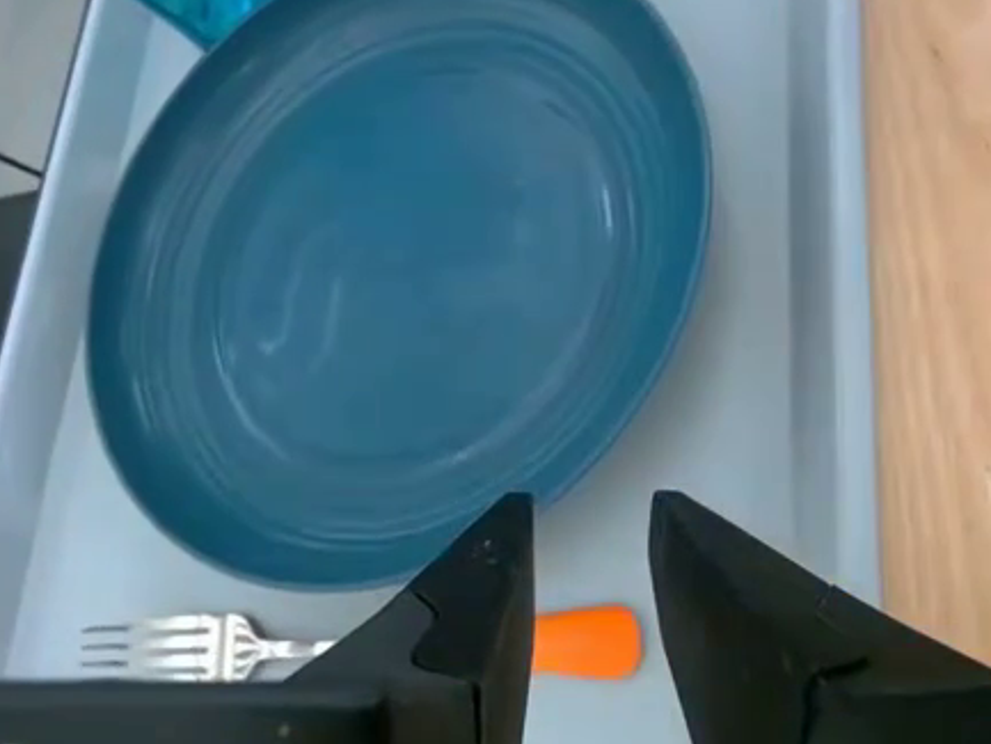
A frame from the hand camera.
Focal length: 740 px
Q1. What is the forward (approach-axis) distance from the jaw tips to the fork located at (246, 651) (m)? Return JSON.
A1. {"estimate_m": 0.122}

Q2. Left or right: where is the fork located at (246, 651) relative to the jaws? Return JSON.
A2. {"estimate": "left"}

